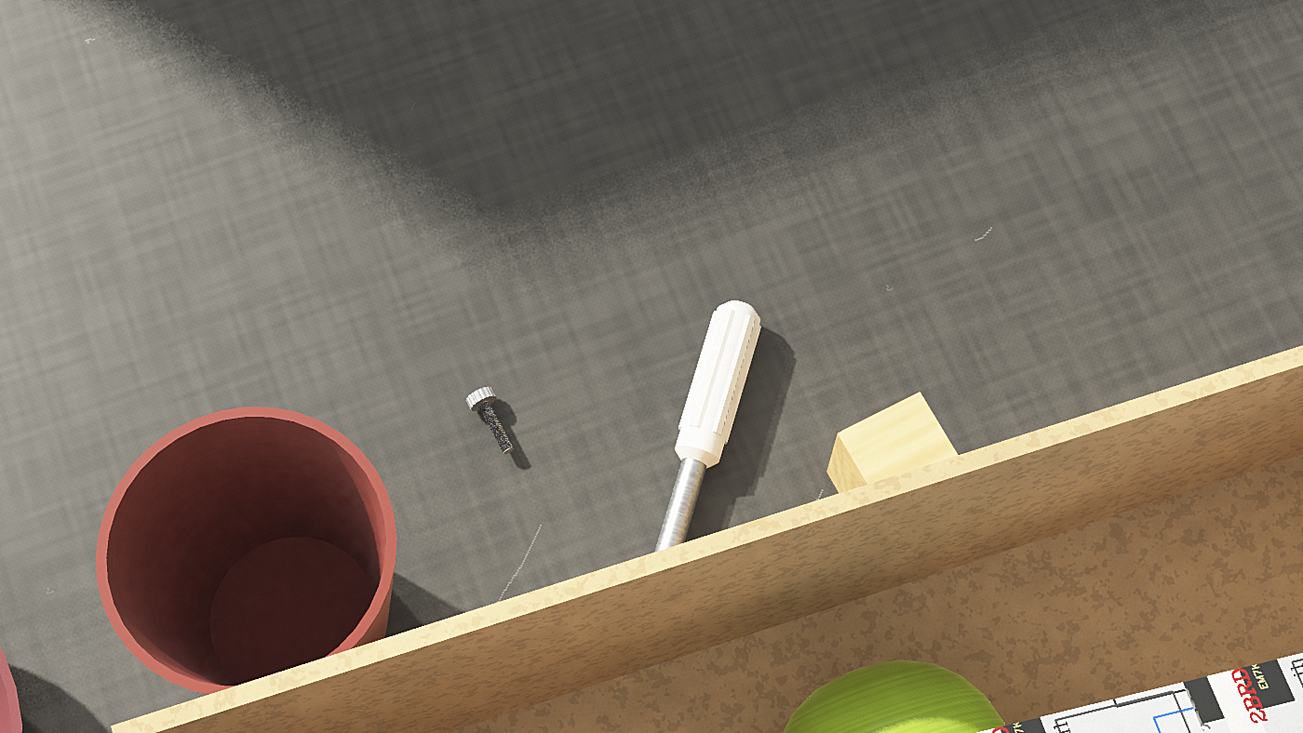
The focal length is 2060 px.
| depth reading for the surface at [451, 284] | 27.8 inches |
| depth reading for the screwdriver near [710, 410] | 26.5 inches |
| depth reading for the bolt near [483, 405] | 26.9 inches |
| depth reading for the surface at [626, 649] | 24.5 inches |
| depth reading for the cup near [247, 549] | 26.2 inches |
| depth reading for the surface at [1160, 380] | 27.3 inches |
